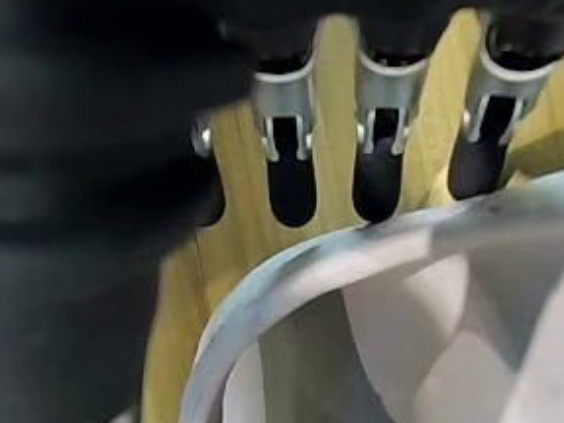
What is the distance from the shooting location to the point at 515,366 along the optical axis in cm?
13.1

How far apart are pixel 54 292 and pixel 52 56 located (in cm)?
1.9

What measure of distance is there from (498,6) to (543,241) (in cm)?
4.8

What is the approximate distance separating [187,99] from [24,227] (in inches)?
0.70

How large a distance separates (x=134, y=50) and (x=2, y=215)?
0.02 m

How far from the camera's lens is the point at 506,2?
8.4 centimetres

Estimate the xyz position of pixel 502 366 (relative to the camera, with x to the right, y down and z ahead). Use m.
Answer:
(0.047, 0.033, 0.132)

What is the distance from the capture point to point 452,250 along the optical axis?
0.12 m

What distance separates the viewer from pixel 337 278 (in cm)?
12.8

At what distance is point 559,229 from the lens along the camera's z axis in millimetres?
106

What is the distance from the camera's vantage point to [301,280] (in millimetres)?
128

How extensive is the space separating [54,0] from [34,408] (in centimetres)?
3.3

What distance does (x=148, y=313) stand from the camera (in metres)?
0.06

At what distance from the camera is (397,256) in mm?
117

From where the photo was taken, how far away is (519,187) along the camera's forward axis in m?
0.12

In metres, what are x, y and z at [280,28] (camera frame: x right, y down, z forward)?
(0.000, -0.019, 0.074)

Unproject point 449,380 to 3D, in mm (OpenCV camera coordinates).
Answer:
(38, 38, 139)

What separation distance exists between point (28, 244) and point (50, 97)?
0.01 metres
